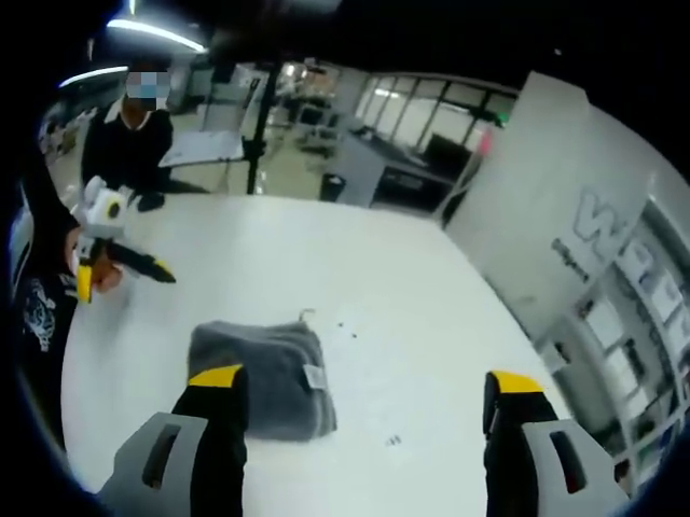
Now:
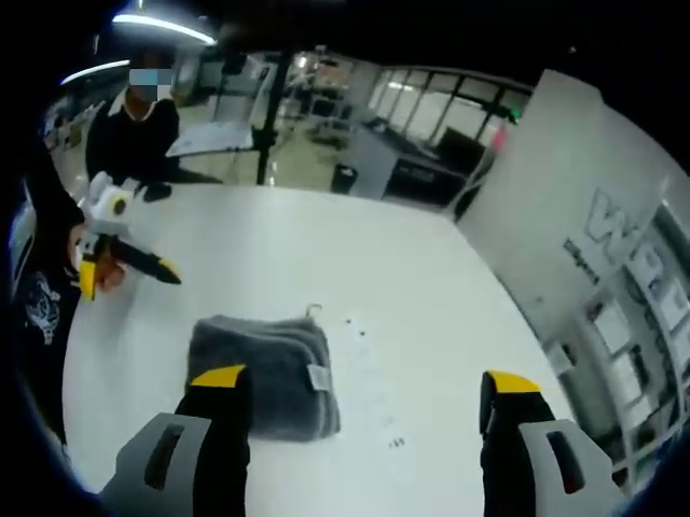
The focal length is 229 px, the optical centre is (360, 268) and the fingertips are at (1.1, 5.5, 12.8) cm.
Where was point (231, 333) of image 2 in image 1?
[229, 337]
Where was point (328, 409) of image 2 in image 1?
[324, 407]
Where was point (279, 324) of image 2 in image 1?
[275, 329]
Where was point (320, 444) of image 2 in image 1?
[318, 442]
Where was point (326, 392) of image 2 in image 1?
[321, 390]
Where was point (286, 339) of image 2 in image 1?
[281, 342]
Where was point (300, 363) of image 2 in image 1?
[295, 364]
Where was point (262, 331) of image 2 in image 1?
[258, 335]
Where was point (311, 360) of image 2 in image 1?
[306, 360]
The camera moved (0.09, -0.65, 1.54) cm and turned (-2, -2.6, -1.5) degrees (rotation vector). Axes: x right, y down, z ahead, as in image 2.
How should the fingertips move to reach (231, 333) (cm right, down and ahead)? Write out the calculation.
Same point in image 1: (229, 337)
Lens distortion: too large to triangulate
Estimated depth ≈ 24.9 cm
Right of the camera ≈ -16.4 cm
Down from the camera ≈ 8.2 cm
Offset = (right, down, depth) - fingertips = (-16.4, 8.2, 24.9) - (1.1, 5.5, 12.8) = (-17.5, 2.7, 12.1) cm
If I closed now, would that point be between the fingertips? no
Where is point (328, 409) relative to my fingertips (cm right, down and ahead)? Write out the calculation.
Same point in image 1: (324, 407)
Lens distortion: too large to triangulate
Estimated depth ≈ 23.4 cm
Right of the camera ≈ -3.8 cm
Down from the camera ≈ 16.8 cm
Offset = (right, down, depth) - fingertips = (-3.8, 16.8, 23.4) - (1.1, 5.5, 12.8) = (-4.9, 11.3, 10.6) cm
If I closed now, would that point be between the fingertips? no
